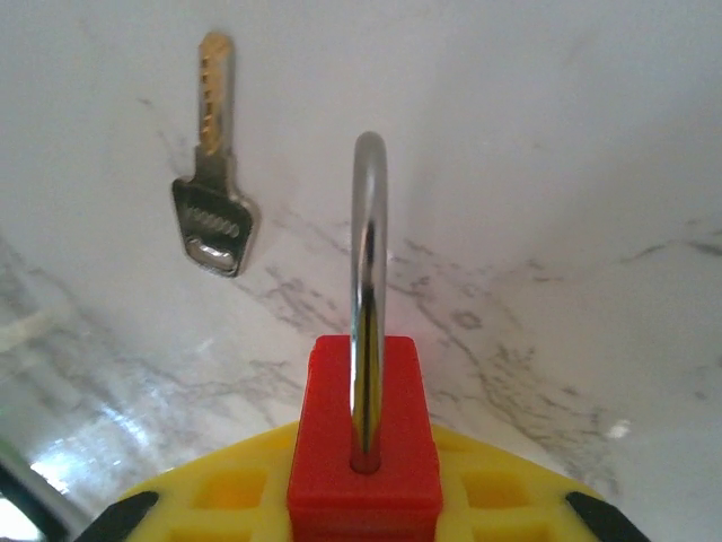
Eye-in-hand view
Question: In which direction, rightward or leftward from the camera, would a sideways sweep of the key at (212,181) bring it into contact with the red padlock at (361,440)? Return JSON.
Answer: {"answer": "rightward"}

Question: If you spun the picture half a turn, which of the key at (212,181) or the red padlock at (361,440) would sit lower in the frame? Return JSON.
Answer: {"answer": "the key"}

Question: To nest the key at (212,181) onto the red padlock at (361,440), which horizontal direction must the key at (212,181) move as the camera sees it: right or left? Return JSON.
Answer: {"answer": "right"}

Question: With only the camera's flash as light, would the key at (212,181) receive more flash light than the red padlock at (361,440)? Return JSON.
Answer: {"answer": "no"}

